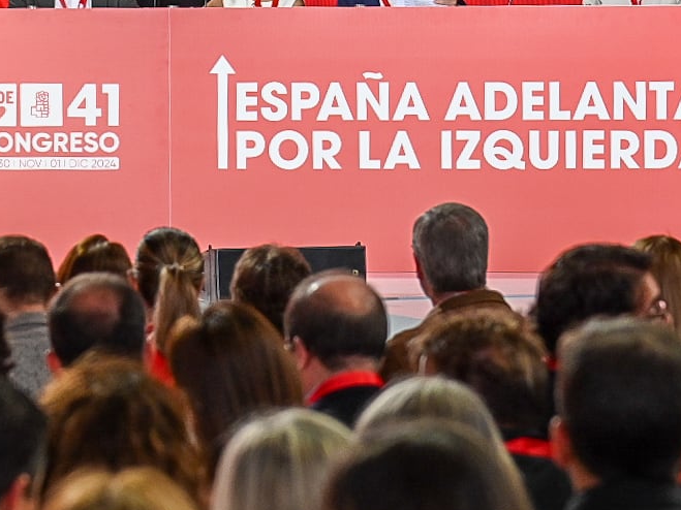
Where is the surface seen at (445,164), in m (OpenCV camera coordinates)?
(0.43, -0.37, 16.11)

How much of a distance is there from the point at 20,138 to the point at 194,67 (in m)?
0.76

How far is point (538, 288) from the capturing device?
8.48m

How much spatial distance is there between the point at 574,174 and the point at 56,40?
215cm

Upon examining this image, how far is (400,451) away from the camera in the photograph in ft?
12.9

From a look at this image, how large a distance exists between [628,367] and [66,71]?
10693mm

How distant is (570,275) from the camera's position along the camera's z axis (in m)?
8.37

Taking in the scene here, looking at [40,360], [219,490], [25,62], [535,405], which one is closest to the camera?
[219,490]

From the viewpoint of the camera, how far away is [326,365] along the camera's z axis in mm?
7989

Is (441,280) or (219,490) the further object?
(441,280)

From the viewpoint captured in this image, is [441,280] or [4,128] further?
[4,128]

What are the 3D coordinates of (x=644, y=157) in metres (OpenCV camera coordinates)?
(1.23, -0.40, 16.15)

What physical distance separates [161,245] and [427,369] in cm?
403

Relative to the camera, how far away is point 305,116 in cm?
1608

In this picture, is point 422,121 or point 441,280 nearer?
point 441,280

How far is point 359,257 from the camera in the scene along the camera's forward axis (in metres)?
13.2

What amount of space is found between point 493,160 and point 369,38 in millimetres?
703

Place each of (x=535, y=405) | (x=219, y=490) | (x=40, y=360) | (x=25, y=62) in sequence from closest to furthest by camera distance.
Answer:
1. (x=219, y=490)
2. (x=535, y=405)
3. (x=40, y=360)
4. (x=25, y=62)

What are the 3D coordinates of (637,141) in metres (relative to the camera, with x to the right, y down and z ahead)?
(1.20, -0.46, 16.15)

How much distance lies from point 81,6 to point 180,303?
7920 mm

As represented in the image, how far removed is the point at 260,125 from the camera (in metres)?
16.1

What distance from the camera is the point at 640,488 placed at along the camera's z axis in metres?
5.36

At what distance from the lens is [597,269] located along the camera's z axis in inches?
330
